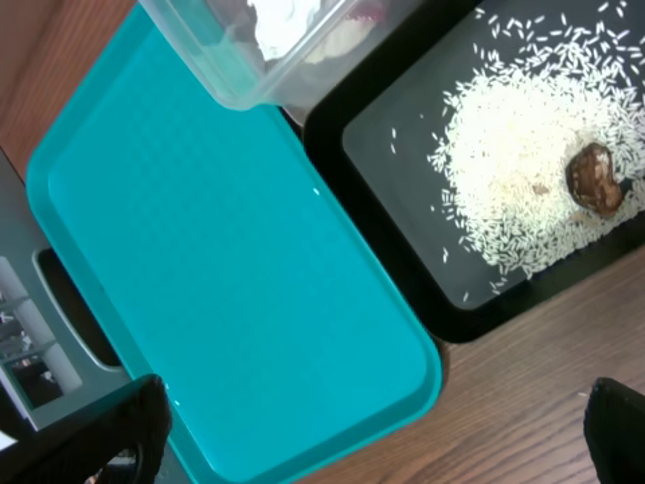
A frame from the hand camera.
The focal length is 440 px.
what is distance of the black tray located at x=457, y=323 to the camera
Answer in a sentence. Answer: Relative to the camera, the black tray sits at a depth of 0.311 m.
Looking down from my wrist, is the black tray off to my left? Answer: No.
